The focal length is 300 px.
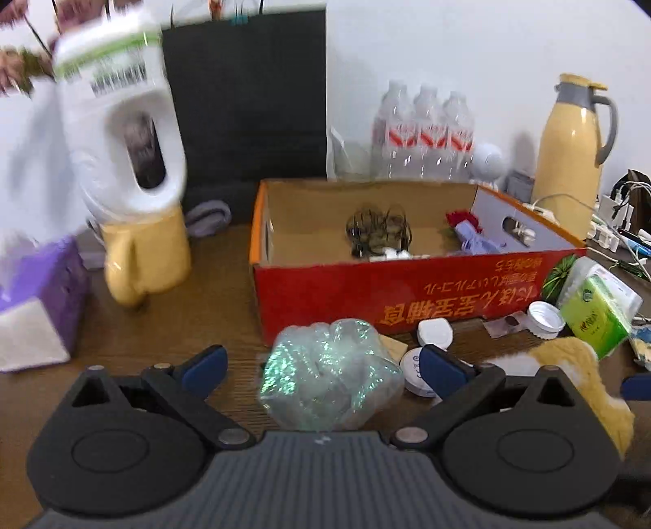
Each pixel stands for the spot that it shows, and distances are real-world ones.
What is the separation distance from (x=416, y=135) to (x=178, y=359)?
1.592 feet

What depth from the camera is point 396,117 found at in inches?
18.17

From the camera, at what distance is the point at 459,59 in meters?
0.441

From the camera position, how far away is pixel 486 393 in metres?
0.075

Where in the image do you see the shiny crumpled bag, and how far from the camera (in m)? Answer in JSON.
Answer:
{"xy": [326, 383], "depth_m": 0.136}

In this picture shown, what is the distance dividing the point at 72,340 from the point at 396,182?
1.386 ft

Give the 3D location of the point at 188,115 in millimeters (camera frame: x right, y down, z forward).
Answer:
(-189, -218, 351)

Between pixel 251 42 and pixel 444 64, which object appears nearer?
pixel 251 42

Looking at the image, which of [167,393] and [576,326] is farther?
[576,326]

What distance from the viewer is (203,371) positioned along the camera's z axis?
0.371ft

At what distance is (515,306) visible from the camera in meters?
0.245

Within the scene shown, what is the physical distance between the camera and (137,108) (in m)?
0.207

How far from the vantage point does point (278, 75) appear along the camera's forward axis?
1.131 ft

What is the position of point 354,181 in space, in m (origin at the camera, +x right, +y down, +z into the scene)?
(0.040, -0.121, 0.390)

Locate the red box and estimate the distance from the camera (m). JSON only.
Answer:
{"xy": [407, 293], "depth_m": 0.213}

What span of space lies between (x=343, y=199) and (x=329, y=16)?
13.45 inches

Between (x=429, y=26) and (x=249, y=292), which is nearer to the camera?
(x=249, y=292)

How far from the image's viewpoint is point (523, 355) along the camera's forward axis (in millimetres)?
199

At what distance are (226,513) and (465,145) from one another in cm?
59.7
